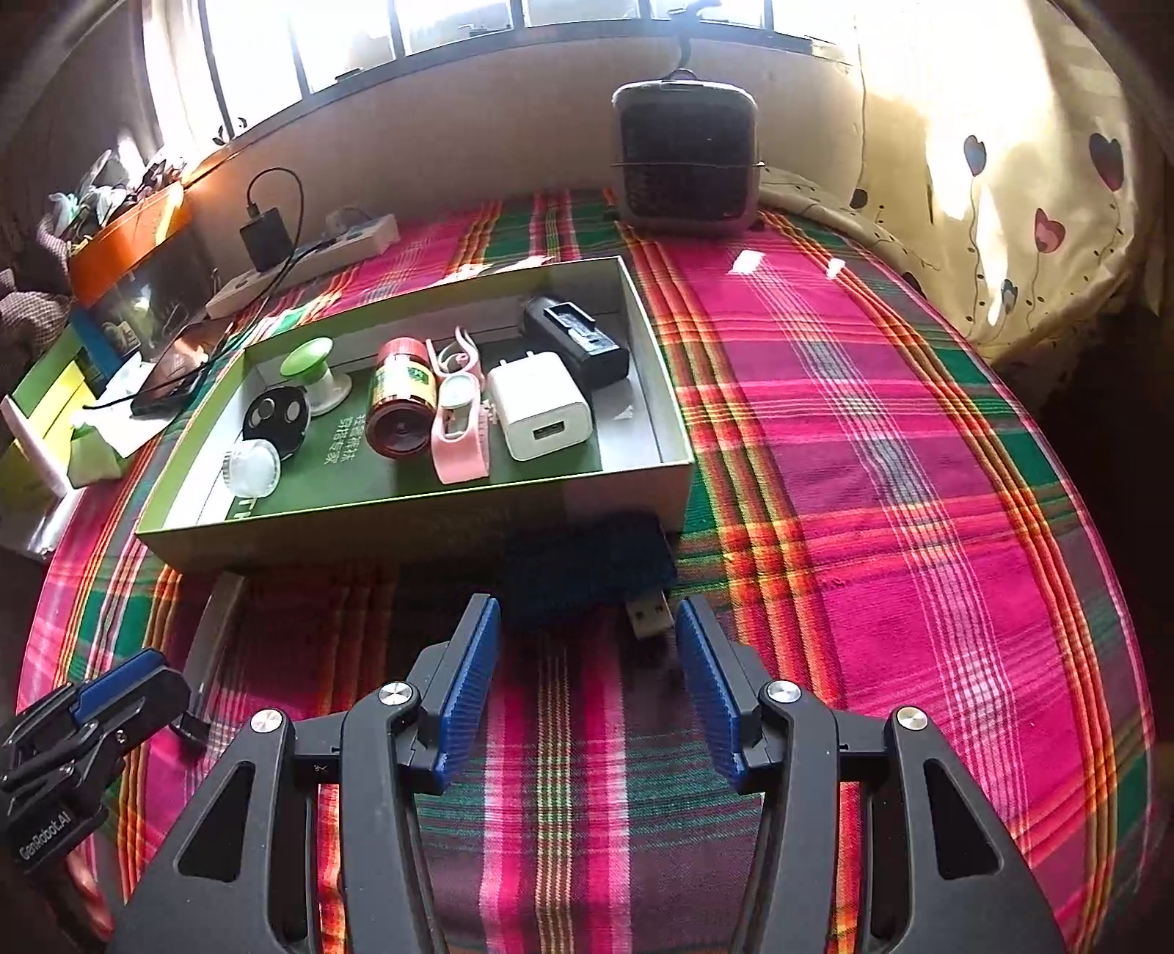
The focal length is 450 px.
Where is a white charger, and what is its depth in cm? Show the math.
Location: (541, 418)
Edges: (497, 419), (580, 390)
Size in pixels = sqrt((580 - 497)^2 + (419 - 390)^2) = 88 px
True size ≈ 3.3 cm
Distance from the camera = focal length * true size / size in pixels = 450 * 3.3 / 88 = 16.9 cm
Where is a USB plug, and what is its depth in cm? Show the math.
Location: (588, 573)
Edges: (503, 565), (676, 576)
Size in pixels = sqrt((676 - 503)^2 + (576 - 565)^2) = 173 px
True size ≈ 5.3 cm
Distance from the camera = focal length * true size / size in pixels = 450 * 5.3 / 173 = 13.8 cm
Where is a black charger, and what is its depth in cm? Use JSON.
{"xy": [579, 340], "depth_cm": 19.0}
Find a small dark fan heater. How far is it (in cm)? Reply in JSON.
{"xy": [686, 156], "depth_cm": 26.5}
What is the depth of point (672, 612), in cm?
13.4
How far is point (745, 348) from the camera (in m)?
0.214
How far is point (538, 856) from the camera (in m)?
0.093
